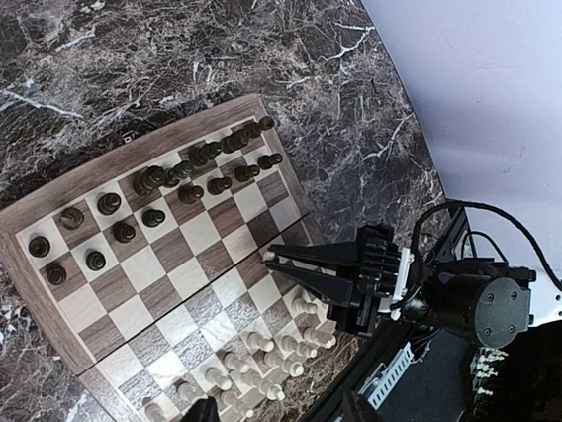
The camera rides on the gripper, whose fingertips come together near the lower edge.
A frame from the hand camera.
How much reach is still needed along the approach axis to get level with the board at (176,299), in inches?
6.8 in
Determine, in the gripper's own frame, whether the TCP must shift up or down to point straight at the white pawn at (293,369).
Down
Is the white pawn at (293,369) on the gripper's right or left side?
Right
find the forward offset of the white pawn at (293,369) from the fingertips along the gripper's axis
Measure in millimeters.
161 mm
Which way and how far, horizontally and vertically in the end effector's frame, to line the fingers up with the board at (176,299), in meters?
Left by 0.087 m, then down by 0.082 m
